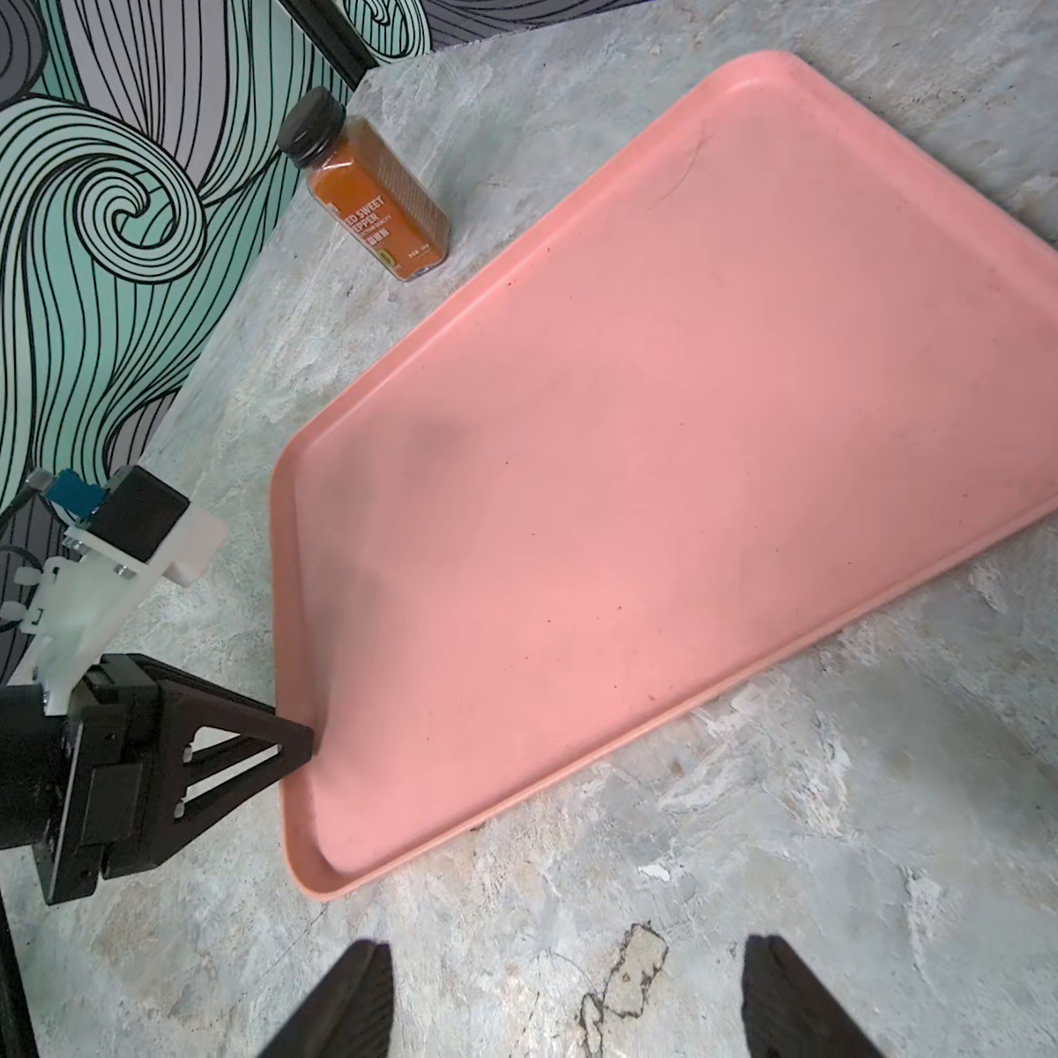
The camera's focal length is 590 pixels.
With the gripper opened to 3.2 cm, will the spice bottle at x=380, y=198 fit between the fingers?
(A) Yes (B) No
B
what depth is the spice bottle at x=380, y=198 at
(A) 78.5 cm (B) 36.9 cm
B
